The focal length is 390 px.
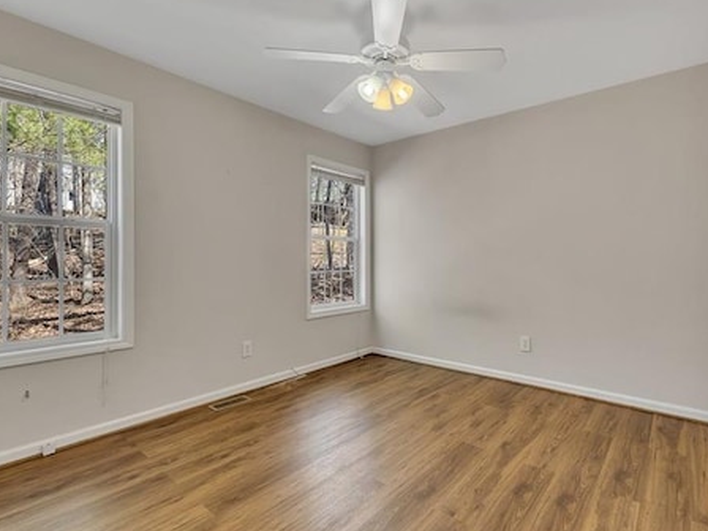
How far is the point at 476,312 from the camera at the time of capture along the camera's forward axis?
363 cm

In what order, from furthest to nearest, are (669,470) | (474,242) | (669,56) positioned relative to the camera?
(474,242), (669,56), (669,470)

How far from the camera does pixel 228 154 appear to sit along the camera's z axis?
3336 mm

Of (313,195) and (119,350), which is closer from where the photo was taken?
(119,350)

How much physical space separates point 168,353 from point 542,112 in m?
3.53

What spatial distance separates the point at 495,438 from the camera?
234 cm

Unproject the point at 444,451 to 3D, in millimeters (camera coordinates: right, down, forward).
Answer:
(548, 1090, 2234)

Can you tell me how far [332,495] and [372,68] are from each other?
2.22 metres

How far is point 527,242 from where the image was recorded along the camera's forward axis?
326 cm

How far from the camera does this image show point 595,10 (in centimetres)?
192

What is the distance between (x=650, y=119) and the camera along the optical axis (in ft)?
8.48

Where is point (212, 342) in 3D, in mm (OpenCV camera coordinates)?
(-1089, 609, 3245)

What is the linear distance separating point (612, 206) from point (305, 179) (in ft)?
8.92

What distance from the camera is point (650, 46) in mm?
2215

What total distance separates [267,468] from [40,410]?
1.40 metres

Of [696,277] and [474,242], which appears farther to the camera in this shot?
[474,242]

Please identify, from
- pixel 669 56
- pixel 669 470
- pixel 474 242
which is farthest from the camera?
pixel 474 242

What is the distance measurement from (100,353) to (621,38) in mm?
3786

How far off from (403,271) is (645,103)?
2601 mm

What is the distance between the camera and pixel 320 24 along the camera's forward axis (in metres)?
2.24

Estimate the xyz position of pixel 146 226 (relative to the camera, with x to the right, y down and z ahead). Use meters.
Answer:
(-1.42, -0.27, 2.90)

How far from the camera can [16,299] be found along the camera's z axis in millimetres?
2516

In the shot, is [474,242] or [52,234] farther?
[474,242]
